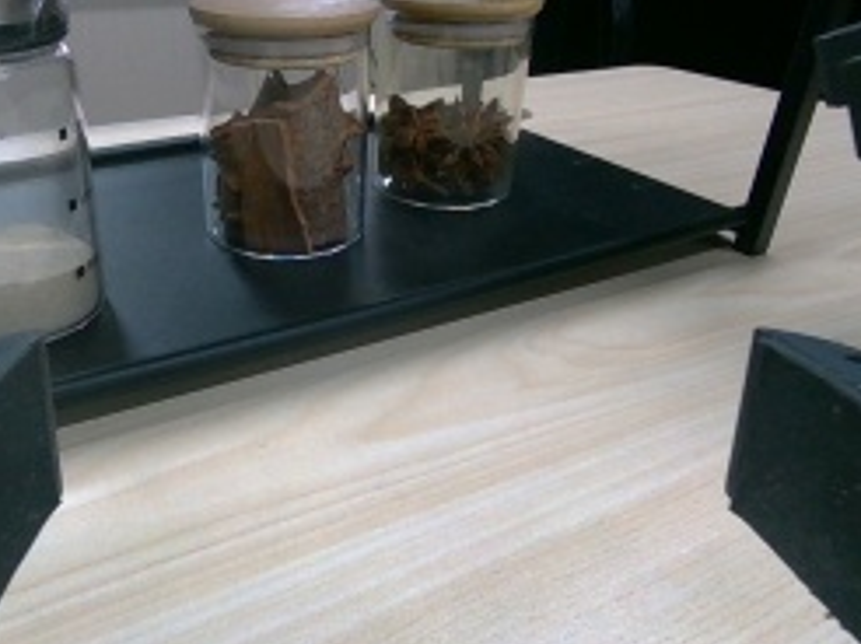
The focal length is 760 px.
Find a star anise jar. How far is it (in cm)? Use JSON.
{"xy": [285, 36], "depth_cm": 24.6}
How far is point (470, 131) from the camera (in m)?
0.32
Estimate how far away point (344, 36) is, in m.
0.26
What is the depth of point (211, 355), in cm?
22.3
